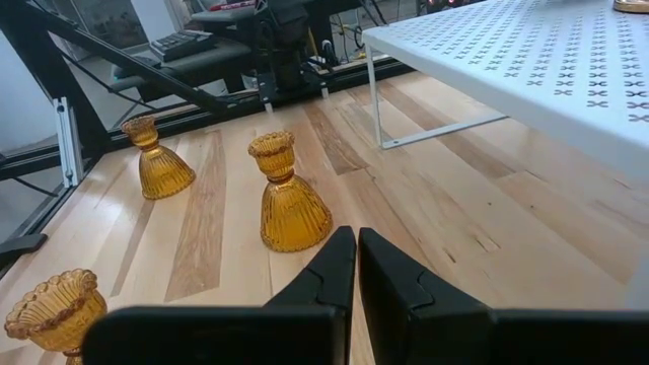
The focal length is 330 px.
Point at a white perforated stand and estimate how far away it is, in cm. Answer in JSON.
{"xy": [546, 57], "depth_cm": 17.4}
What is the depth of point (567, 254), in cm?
23.0
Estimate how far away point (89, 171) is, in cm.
52.4
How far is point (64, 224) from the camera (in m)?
0.40
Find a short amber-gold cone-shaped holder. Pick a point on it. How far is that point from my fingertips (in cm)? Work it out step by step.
Where the fingertips would meet: pixel (357, 241), depth ≈ 10.9 cm
Short amber-gold cone-shaped holder: pixel (296, 214), depth ≈ 28.0 cm
Forward = object depth − fingertip depth = 28.0 − 10.9 = 17.1 cm
Right of the fingertips ≈ -3.5 cm
Down from the fingertips ≈ 0.6 cm
Total distance = √(forward² + right² + down²) = √(17.1² + (-3.5)² + 0.6²) = 17.5 cm
